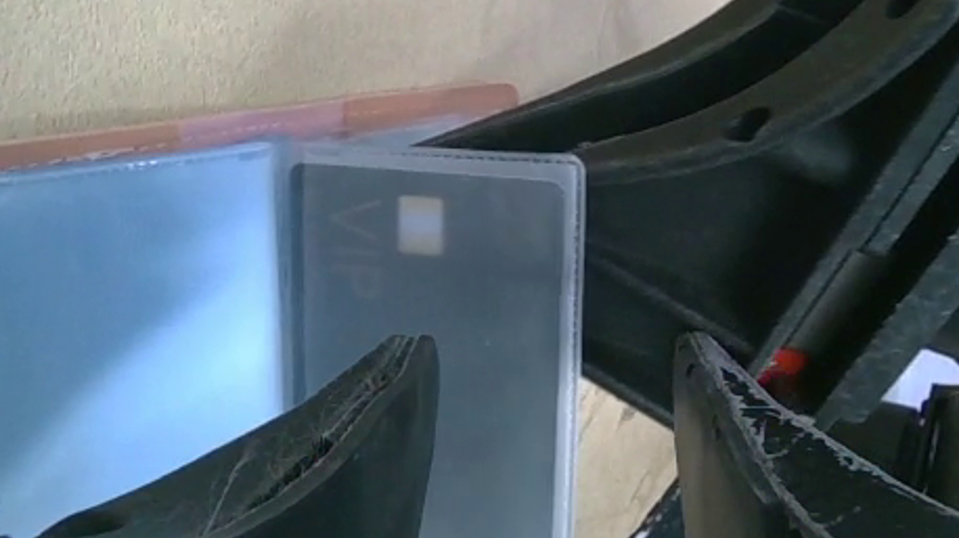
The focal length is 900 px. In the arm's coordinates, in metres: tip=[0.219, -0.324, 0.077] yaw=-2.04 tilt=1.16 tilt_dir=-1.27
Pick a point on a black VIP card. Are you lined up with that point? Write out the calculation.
Black VIP card: pixel (440, 252)
Spot straight below the gripper: (345, 313)
Error right in the picture: about 0.006 m
Error up in the picture: about 0.013 m
Picture right, in the arm's axes = (cos(yaw), sin(yaw)) = (cos(-2.04), sin(-2.04)) = (-0.452, -0.892)
Picture up, in the arm's axes = (-sin(yaw), cos(yaw)) = (0.892, -0.452)
Move = error right * picture right + error up * picture up = 0.006 * (-0.452, -0.892) + 0.013 * (0.892, -0.452) = (0.009, -0.011) m
New position = tip + move = (0.219, -0.324) + (0.009, -0.011) = (0.228, -0.335) m
Length of the move = sqrt(0.009^2 + (-0.011)^2) = 0.014 m
Lined up (within 0.02 m)? 0.014 < 0.02, so yes
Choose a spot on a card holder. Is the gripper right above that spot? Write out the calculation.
Card holder: pixel (84, 277)
Spot straight below the gripper: (345, 313)
Error right in the picture: about -0.042 m
Error up in the picture: about 0.014 m
Picture right, in the arm's axes = (cos(yaw), sin(yaw)) = (cos(-2.04), sin(-2.04)) = (-0.452, -0.892)
Picture up, in the arm's axes = (-sin(yaw), cos(yaw)) = (0.892, -0.452)
Move = error right * picture right + error up * picture up = -0.042 * (-0.452, -0.892) + 0.014 * (0.892, -0.452) = (0.031, 0.031) m
New position = tip + move = (0.219, -0.324) + (0.031, 0.031) = (0.250, -0.293) m
Length of the move = sqrt(0.031^2 + 0.031^2) = 0.044 m
Lined up (within 0.02 m)? 0.044 >= 0.02, so no
